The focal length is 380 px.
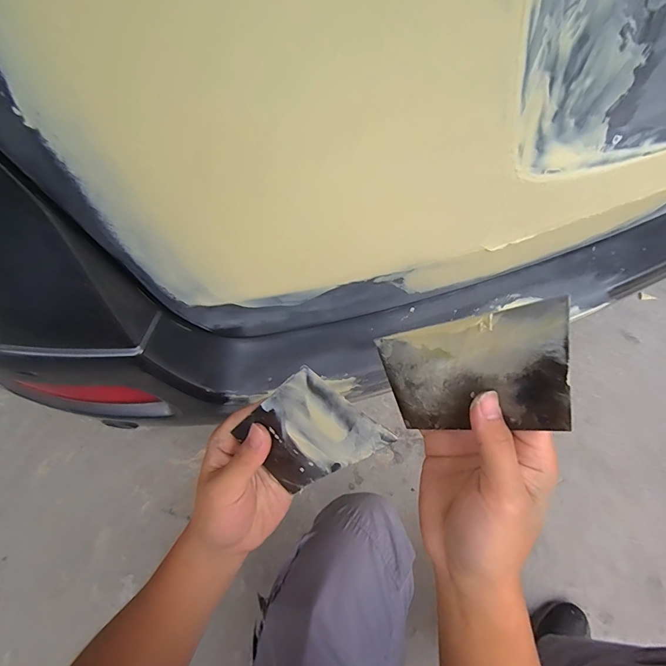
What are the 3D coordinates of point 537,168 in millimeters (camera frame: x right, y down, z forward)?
(162, -130, 302)

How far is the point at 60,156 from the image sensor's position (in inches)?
8.10

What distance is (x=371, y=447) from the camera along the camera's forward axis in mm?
247

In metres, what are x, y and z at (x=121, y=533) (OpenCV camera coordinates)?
(-0.445, 0.421, 0.804)

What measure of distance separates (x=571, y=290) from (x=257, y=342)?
0.378 meters

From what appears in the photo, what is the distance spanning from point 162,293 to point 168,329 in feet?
0.149

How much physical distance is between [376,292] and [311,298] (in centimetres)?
6.8

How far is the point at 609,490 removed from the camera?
86.7cm

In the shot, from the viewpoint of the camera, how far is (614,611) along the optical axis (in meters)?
0.743

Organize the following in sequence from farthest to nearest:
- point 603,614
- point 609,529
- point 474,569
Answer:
point 609,529, point 603,614, point 474,569

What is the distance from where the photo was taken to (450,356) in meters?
0.249

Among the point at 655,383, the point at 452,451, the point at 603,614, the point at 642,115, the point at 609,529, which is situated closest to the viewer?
the point at 452,451

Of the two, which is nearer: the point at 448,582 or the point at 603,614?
the point at 448,582

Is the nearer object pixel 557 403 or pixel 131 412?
pixel 557 403

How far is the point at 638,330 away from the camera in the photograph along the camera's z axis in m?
1.092

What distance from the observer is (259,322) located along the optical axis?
363 millimetres

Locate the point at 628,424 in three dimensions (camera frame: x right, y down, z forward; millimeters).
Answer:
(726, 226, 940)

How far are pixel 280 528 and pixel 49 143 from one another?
82.0 centimetres

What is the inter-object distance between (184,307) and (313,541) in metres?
0.460

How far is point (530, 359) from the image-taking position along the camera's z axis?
0.213 meters

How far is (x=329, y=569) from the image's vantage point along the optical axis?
542 mm

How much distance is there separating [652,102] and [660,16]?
0.236 ft
